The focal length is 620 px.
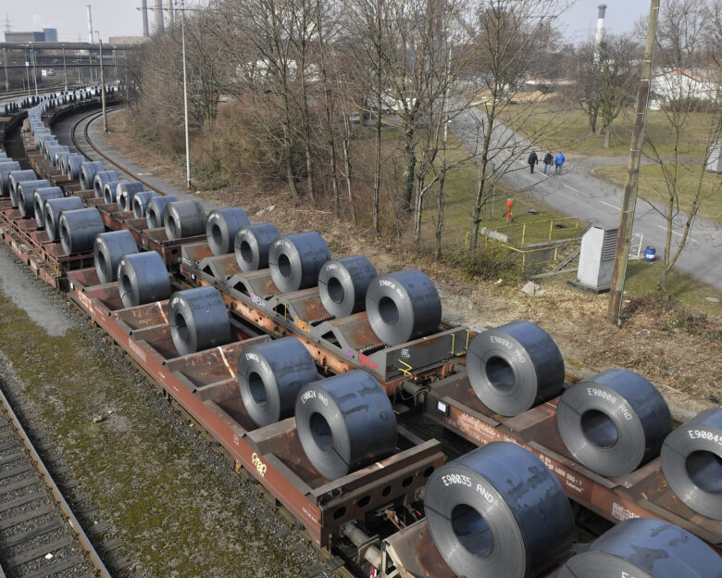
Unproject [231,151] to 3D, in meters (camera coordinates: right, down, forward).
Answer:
(-7.84, -8.35, 37.38)

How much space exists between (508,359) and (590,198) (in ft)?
89.2

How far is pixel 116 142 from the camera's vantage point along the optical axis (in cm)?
5719

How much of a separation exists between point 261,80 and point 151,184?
9.44 metres

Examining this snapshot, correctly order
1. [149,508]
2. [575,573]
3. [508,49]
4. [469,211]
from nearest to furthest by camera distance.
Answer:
[575,573] < [149,508] < [508,49] < [469,211]

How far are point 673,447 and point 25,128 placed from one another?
5666 centimetres

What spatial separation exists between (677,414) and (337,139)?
2234 centimetres

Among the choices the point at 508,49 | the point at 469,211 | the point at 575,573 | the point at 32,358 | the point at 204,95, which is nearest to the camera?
the point at 575,573

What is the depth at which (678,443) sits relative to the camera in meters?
8.05

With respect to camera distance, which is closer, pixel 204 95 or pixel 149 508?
pixel 149 508

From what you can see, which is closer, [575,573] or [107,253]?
[575,573]

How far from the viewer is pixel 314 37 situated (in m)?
30.1

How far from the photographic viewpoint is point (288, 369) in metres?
9.98

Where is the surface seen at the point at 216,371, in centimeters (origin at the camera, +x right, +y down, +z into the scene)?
(-286, 163, 1214)

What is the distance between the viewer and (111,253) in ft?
53.6

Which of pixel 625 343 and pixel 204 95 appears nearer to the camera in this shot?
pixel 625 343

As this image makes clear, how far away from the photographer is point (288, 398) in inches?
391

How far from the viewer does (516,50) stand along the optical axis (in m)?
19.7

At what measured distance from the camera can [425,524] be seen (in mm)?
7582

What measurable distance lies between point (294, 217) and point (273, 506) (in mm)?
20404

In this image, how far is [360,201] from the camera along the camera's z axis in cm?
2866

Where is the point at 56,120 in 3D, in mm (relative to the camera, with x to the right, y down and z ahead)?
(-33799, -18618, 68188)

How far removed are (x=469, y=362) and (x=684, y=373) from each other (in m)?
6.11
